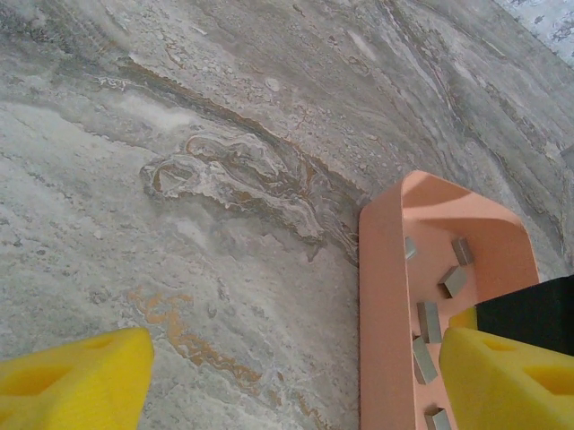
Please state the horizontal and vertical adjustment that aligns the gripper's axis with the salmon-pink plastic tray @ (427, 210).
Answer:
94 millimeters to the right; 33 millimeters down.
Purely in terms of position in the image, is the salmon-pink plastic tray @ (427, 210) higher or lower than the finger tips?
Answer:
Higher.
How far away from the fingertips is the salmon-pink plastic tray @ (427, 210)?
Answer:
188 millimeters.
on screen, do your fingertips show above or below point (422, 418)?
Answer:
Above.
